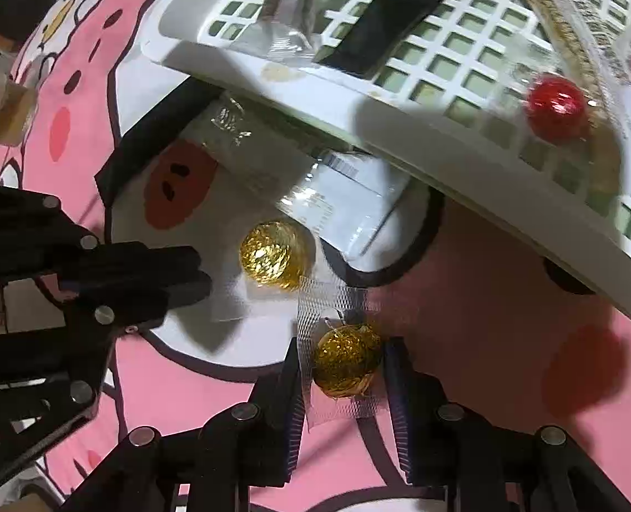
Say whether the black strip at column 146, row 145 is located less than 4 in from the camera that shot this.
No
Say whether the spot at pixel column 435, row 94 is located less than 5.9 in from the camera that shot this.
Yes
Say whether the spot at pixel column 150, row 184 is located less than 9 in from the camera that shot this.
Yes
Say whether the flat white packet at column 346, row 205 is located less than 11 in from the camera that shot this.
Yes
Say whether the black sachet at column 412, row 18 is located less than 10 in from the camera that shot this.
Yes
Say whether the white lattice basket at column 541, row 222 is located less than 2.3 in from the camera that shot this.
No
